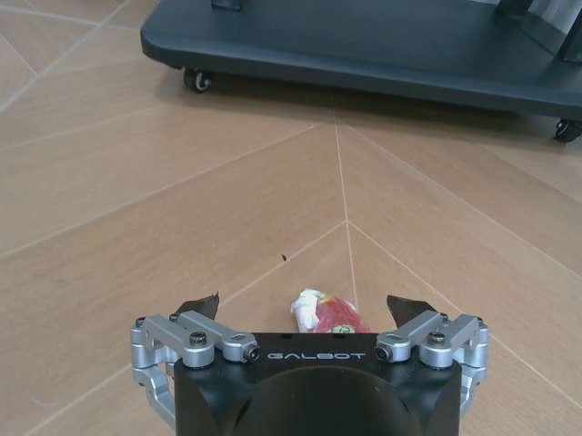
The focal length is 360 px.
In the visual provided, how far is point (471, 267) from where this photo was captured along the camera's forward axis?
345 millimetres

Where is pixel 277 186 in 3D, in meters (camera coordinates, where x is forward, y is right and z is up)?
(0.385, -0.009, 0.037)

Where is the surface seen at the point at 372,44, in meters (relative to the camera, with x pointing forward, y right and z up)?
(0.480, 0.116, 0.240)

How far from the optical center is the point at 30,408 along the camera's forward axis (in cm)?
21.7

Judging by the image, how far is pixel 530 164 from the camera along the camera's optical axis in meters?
0.489

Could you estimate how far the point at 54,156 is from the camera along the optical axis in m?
0.367

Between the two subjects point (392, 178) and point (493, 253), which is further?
point (392, 178)

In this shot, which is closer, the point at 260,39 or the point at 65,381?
the point at 65,381

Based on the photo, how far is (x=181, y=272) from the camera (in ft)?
0.971

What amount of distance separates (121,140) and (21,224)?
14.2 cm

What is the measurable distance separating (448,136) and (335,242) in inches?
11.30

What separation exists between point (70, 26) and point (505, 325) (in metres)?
0.739

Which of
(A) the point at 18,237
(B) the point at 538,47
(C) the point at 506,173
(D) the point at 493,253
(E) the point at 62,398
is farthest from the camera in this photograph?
(B) the point at 538,47

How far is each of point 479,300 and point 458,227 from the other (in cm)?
9.0

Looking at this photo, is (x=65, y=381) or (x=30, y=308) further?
(x=30, y=308)

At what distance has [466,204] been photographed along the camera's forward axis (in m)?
0.411

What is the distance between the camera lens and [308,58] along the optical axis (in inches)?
16.62

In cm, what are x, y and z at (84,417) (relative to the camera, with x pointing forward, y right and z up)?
(21.8, -12.5, -12.2)

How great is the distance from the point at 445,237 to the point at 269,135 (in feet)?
0.778

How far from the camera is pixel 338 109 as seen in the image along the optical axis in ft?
1.692

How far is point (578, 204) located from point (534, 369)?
10.68 inches

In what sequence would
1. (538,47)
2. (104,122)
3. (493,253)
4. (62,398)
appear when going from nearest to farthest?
(62,398) < (493,253) < (104,122) < (538,47)

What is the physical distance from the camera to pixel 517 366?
280mm
